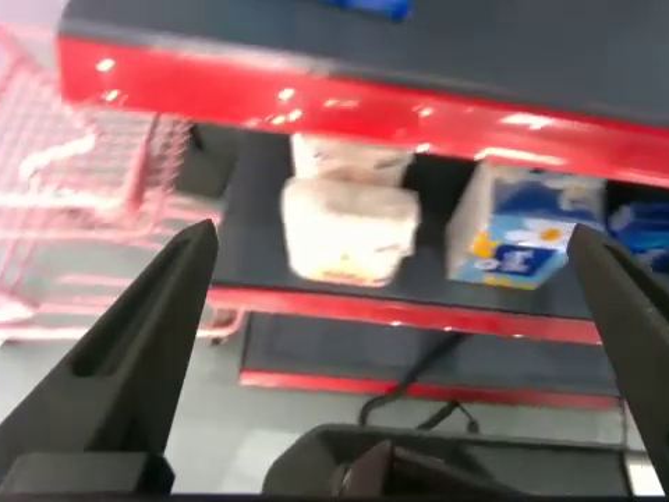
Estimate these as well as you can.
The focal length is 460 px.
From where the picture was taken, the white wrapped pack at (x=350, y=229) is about 56.7 cm away.
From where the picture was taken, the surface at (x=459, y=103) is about 29.7 cm away.
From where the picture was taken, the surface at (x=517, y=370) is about 102.4 cm away.
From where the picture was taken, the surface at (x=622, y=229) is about 60.9 cm away.
